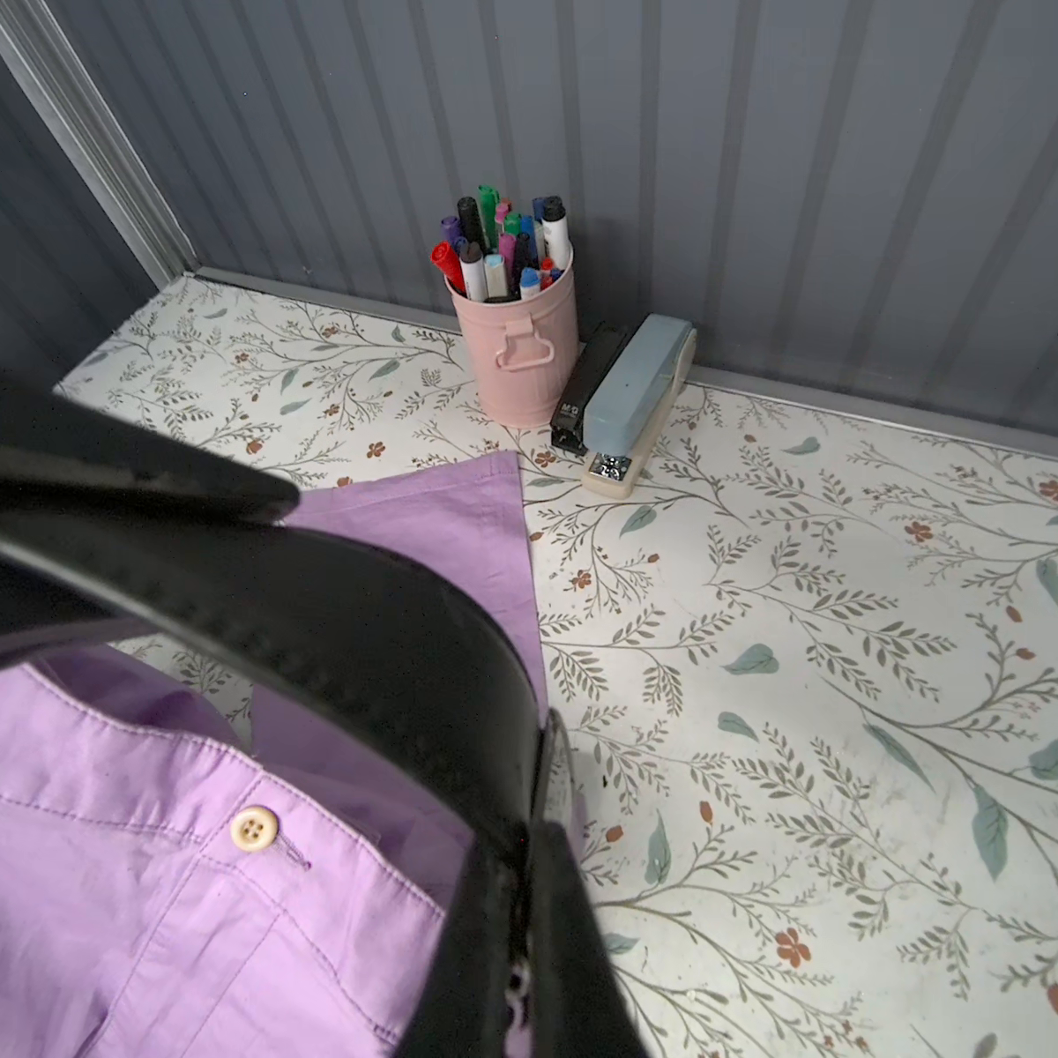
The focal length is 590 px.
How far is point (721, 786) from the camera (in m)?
0.32
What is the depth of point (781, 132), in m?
0.37
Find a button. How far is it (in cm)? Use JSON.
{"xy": [255, 828], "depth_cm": 21.4}
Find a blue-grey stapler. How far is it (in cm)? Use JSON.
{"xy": [637, 394], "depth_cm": 40.8}
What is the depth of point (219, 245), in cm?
70.8
